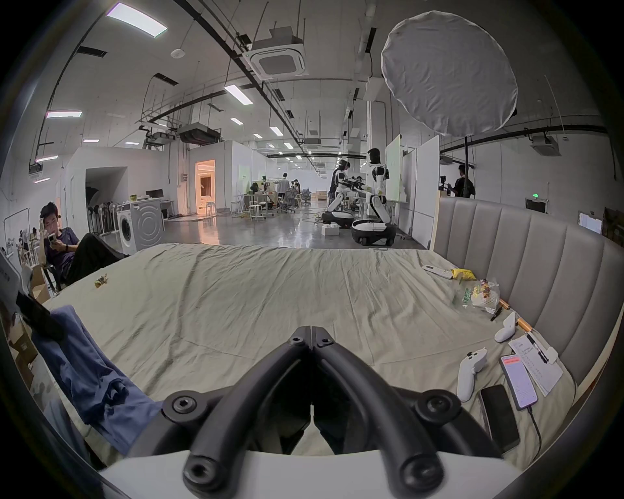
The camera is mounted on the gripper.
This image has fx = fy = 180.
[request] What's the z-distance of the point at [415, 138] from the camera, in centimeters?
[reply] 534.2
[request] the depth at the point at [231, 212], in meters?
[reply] 6.523
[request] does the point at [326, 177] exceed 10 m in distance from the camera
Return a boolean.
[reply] false
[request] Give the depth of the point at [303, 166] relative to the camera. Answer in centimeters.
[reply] 692.1
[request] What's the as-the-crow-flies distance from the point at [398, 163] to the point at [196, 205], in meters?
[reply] 7.330
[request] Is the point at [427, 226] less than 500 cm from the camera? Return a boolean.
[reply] true
